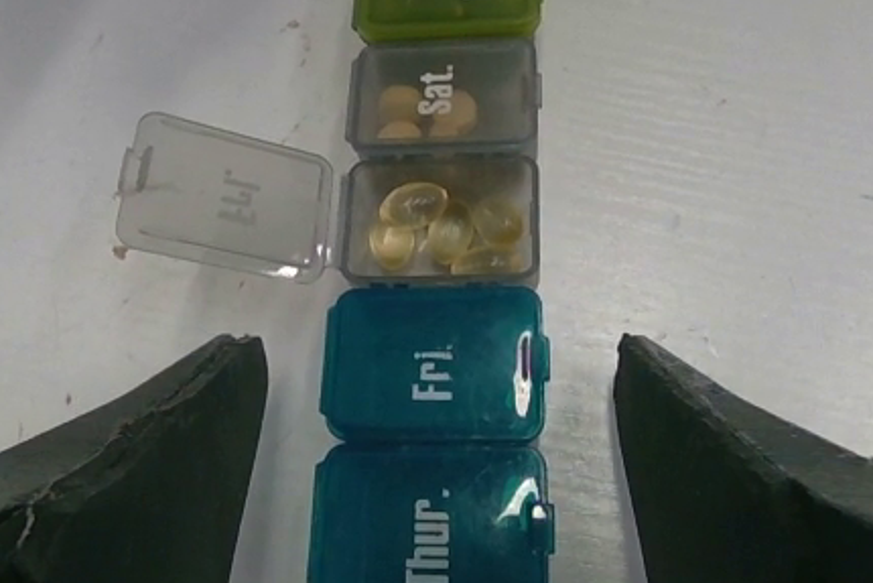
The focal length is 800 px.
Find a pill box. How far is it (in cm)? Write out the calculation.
Position in the image: (427, 531)
Opposite edges: (311, 535), (553, 535)
Apparent size = 553 − 311 = 242 px
True size ≈ 4.0 cm
Depth = focal length × true size / apparent size = 800 × 4.0 / 242 = 13.2 cm
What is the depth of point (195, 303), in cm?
17.8
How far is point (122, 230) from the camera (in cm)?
13.9
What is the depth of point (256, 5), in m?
0.210
